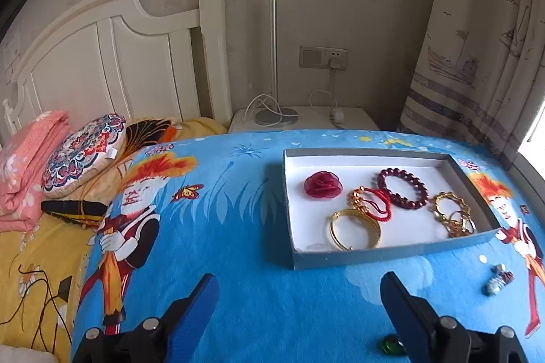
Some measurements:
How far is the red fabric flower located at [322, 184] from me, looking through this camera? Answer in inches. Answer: 11.0
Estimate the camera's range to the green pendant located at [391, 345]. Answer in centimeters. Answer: 17.1
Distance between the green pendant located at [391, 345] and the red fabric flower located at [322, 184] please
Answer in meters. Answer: 0.195
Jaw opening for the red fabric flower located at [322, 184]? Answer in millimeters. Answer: 47
